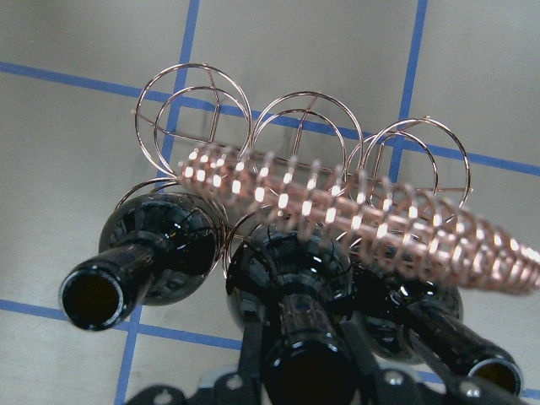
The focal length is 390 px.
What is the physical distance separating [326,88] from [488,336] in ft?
1.039

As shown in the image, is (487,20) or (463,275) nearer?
(463,275)

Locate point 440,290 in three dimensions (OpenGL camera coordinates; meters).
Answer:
(0.100, -0.055, -0.236)

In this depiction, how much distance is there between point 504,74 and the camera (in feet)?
1.372

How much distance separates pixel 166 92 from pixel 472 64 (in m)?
0.326

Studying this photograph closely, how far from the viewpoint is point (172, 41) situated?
401 millimetres

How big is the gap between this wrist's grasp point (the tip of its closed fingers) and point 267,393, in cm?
5.1

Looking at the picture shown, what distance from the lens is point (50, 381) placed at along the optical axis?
15.57 inches

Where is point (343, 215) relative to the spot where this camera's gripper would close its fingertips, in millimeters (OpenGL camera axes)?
(24, 52, -39)

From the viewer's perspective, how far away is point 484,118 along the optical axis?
0.417 m

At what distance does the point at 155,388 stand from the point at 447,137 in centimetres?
39.3

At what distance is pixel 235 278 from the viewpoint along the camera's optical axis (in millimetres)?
203

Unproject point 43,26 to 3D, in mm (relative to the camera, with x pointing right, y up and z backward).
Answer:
(-236, 177, -395)

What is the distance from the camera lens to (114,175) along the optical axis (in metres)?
0.399

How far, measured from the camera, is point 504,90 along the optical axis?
0.418 meters

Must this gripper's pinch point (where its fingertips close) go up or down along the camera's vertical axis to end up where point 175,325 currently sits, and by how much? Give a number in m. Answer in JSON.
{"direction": "down", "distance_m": 0.069}

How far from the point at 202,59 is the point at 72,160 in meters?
0.168

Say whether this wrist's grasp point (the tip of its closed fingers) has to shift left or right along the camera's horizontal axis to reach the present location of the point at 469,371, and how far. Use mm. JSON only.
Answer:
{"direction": "right", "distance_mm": 70}

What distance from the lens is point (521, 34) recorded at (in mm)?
419

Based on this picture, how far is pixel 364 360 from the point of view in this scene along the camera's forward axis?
0.405 feet

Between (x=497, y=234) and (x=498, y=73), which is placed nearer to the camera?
(x=497, y=234)

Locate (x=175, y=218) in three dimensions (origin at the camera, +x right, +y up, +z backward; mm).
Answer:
(-61, -11, -238)

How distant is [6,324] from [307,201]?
371 mm

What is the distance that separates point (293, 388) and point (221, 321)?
0.991 feet

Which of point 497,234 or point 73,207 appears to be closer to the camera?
point 497,234
